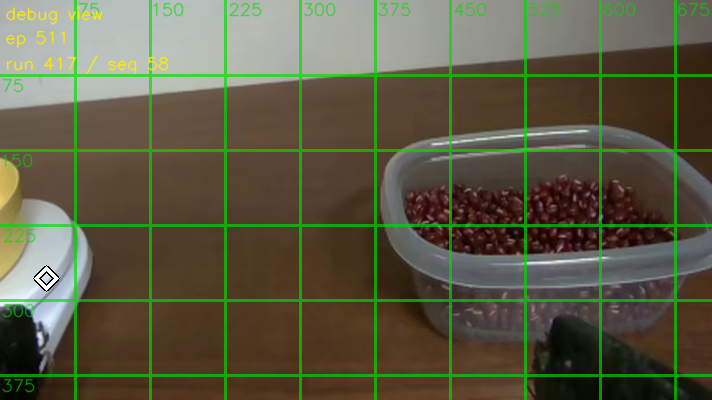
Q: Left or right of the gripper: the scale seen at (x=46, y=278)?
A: left
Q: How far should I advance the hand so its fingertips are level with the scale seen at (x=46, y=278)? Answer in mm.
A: 183
